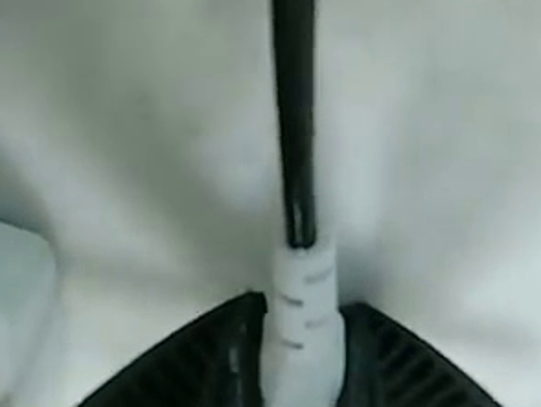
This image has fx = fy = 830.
What's the distance from my viewpoint to the point at [335, 302]? Use meters. 0.113m, roughly.
What's the distance from my viewpoint to the point at [184, 402]? Use meters. 0.105m, roughly.
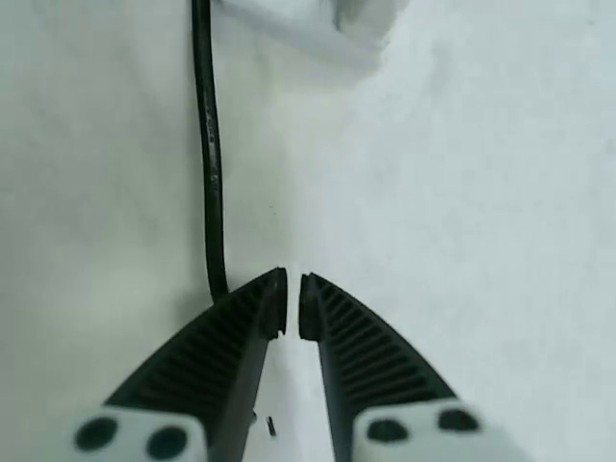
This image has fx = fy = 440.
What's the distance from my viewpoint to the point at [46, 319]? Use meters. 0.149m, roughly.
What's the distance from my viewpoint to the point at [304, 60]? Use meters. 0.134m, roughly.
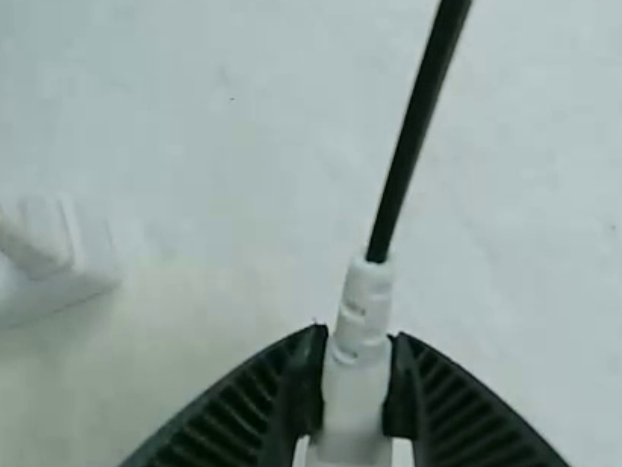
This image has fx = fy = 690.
What's the distance from my viewpoint to the white socket block seen at [17, 274]? Use meters. 0.208m, roughly.
What's the distance from my viewpoint to the point at [206, 337]? Use meters. 0.212m, roughly.
